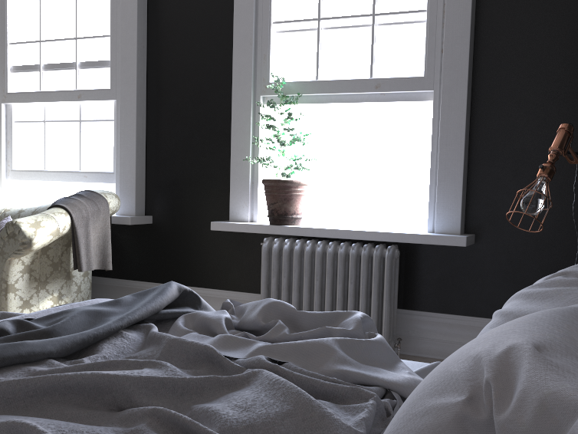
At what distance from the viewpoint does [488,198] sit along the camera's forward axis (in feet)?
15.4

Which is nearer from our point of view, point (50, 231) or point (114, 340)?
point (114, 340)

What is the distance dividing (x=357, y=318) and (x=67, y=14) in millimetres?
5028

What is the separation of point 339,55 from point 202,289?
2220 millimetres

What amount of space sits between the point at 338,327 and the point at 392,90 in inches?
117

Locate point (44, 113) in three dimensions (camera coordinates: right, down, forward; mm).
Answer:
(-2262, -953, 6393)

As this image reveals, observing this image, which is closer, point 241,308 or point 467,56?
point 241,308

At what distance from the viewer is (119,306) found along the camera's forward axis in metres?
2.48

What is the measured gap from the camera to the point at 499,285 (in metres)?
4.68

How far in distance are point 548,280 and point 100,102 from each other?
5.04 meters

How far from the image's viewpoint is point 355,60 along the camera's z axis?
5.01 metres

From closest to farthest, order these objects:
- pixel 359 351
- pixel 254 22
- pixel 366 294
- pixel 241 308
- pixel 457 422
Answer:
1. pixel 457 422
2. pixel 359 351
3. pixel 241 308
4. pixel 366 294
5. pixel 254 22

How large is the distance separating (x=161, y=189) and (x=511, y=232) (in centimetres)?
294

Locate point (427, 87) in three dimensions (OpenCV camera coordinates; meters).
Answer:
(0.96, -0.90, 4.75)

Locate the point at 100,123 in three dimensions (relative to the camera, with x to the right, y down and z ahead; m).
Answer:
(-1.67, -0.83, 6.12)

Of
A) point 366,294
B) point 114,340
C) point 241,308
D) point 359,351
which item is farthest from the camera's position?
point 366,294

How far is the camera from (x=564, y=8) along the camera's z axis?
175 inches

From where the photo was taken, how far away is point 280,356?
1925 millimetres

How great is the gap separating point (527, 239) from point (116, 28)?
12.4 feet

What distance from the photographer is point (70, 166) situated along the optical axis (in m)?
6.30

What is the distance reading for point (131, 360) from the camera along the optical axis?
191 cm

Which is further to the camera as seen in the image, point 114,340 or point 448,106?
point 448,106

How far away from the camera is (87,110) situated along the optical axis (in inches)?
243
